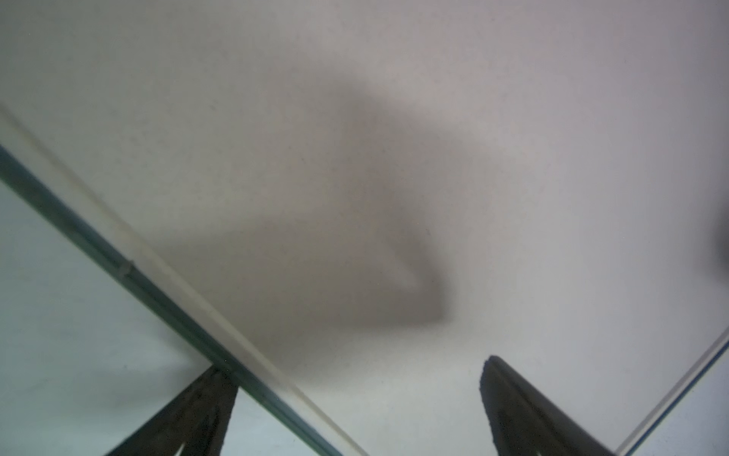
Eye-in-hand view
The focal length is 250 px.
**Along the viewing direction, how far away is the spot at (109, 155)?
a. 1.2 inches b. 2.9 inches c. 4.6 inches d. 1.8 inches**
b.

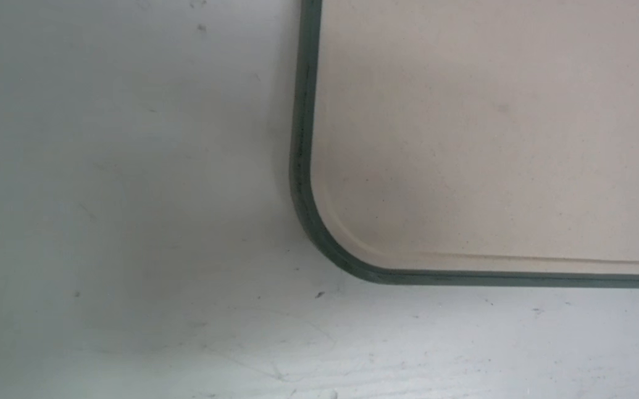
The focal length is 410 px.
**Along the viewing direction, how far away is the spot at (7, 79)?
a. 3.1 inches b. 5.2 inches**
b.

